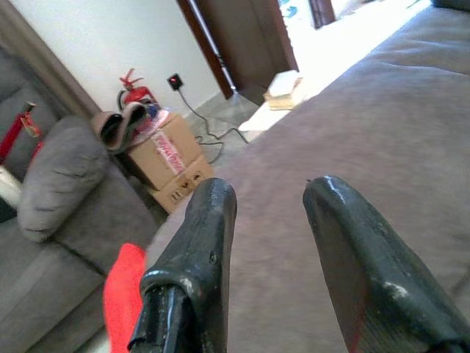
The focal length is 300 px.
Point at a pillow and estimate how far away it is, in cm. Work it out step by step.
Pixel: (78, 150)
Edge pixels: (18, 219), (94, 134)
Size in the image = sqrt((94 - 18)^2 + (219 - 134)^2) = 114 px
Real size: about 29.3 cm
Distance = focal length * real size / size in the image = 300 * 29.3 / 114 = 77.1 cm
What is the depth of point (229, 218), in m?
0.083
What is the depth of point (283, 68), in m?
1.170
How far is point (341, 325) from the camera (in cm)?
8.1
